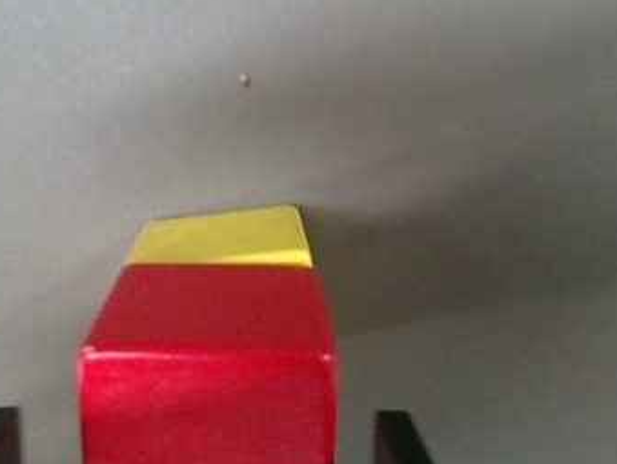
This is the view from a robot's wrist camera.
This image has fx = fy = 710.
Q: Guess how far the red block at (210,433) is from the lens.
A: Approximately 5 inches.
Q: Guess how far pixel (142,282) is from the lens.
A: Approximately 7 inches.
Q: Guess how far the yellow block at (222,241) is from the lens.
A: Approximately 8 inches.
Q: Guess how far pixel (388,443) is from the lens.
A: Approximately 6 inches.
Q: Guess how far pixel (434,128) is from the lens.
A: Approximately 9 inches.
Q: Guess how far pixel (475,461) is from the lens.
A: Approximately 10 inches.
